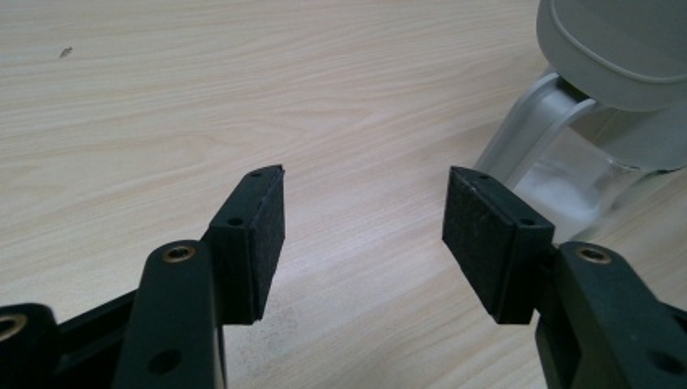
* **the spot at column 229, row 360 camera range (cm):** 14.4
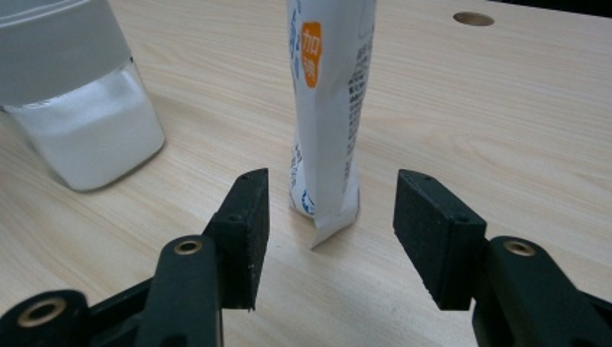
* **the spot at column 51, row 135 camera range (cm):** 16.8
